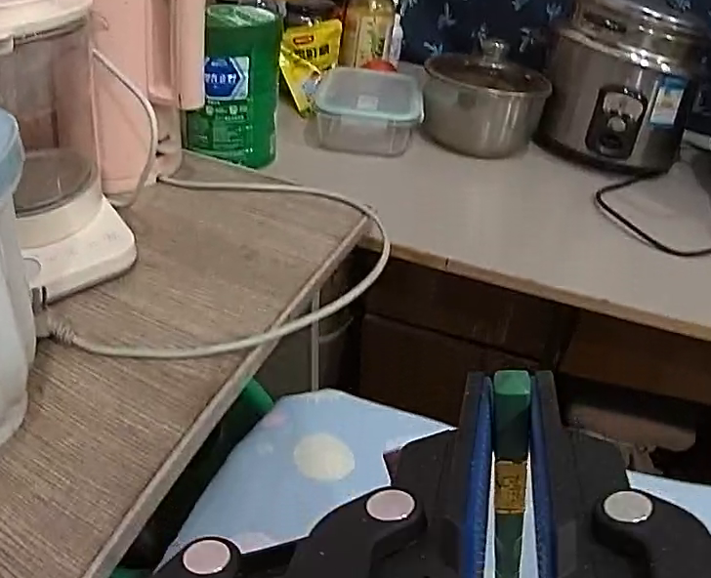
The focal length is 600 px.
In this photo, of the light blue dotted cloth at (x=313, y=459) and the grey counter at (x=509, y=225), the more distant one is the grey counter.
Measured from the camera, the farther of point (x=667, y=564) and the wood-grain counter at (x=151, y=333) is the wood-grain counter at (x=151, y=333).
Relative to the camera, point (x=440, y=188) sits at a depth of 73.0cm.
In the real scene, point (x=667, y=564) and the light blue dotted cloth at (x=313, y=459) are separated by 40.3cm, point to point.
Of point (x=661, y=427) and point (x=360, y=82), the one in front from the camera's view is point (x=360, y=82).
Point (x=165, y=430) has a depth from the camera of 38.0cm.
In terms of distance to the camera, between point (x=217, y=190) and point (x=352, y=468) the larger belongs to point (x=217, y=190).
